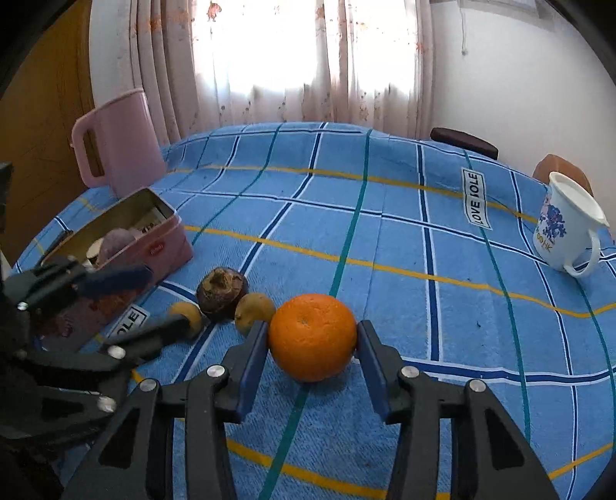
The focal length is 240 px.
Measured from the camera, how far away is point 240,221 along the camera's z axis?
0.805ft

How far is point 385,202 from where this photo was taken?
0.26 metres

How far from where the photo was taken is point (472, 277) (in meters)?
0.17

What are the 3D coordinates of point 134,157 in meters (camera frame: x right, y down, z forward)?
(-0.347, -0.210, 0.332)

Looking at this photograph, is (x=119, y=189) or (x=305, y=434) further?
(x=119, y=189)

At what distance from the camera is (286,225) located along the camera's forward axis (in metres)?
0.23

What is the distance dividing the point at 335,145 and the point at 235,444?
0.36 metres

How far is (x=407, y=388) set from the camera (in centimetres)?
6.9

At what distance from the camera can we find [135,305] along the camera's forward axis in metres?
0.17

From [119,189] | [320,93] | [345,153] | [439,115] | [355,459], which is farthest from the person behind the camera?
[439,115]

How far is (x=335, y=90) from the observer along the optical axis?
110.8 centimetres

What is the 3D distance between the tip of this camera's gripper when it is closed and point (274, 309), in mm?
31

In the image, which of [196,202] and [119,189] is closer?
[196,202]

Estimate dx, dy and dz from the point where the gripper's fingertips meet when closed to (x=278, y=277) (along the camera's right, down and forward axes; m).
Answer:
(-0.026, -0.026, 0.054)

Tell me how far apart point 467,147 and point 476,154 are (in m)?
1.62

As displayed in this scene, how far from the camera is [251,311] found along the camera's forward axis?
13.8cm

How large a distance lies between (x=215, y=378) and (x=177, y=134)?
3.694ft

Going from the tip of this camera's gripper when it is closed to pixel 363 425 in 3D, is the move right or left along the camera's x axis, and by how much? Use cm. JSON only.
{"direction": "right", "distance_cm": 2.7}

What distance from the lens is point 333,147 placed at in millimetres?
313

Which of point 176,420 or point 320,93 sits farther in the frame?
point 320,93

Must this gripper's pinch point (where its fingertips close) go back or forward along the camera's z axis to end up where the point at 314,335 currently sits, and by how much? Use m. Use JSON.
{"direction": "back", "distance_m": 0.027}

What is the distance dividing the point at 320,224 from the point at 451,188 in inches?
7.37

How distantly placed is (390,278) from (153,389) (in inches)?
6.65

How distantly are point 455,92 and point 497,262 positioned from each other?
239.0cm

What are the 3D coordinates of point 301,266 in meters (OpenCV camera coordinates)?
(-0.008, 0.001, 0.192)

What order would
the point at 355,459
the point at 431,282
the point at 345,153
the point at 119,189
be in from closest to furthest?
the point at 355,459, the point at 431,282, the point at 345,153, the point at 119,189

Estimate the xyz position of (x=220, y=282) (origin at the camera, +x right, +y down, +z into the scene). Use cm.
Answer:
(-6.2, 1.2, 15.4)
